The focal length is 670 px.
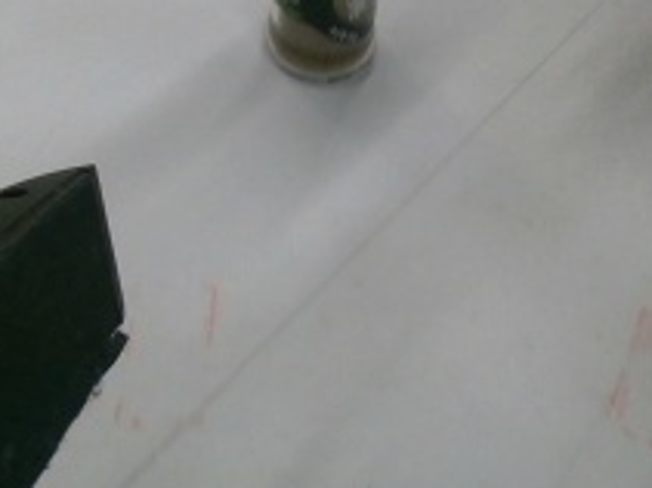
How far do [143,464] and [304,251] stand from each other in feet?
0.26

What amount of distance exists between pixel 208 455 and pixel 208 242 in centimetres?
6.6

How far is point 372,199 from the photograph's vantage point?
230 mm

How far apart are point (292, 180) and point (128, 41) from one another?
84 mm

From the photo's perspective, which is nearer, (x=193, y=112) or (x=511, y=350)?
(x=511, y=350)

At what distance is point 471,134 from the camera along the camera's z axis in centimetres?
24.6

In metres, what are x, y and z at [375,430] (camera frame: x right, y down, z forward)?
(0.015, 0.054, 0.192)

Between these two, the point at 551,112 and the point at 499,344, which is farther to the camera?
the point at 551,112

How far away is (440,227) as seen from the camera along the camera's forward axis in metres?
0.23

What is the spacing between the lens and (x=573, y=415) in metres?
0.20

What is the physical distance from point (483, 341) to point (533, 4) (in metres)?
0.16

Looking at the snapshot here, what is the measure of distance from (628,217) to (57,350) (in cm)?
20.9

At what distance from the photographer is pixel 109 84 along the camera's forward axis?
24.7 cm

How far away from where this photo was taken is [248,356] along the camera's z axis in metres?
0.20

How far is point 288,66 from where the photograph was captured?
0.816 feet

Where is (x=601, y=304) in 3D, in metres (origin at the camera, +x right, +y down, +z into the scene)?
(0.092, 0.020, 0.215)

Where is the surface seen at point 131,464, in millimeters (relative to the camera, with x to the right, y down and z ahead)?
(-51, 59, 185)

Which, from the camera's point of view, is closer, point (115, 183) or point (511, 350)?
point (511, 350)

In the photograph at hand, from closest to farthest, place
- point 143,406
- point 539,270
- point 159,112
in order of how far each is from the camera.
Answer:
1. point 143,406
2. point 539,270
3. point 159,112

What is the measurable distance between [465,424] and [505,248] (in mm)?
63

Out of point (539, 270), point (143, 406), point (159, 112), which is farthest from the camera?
point (159, 112)

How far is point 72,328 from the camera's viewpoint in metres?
0.08

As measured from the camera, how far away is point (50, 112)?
239mm
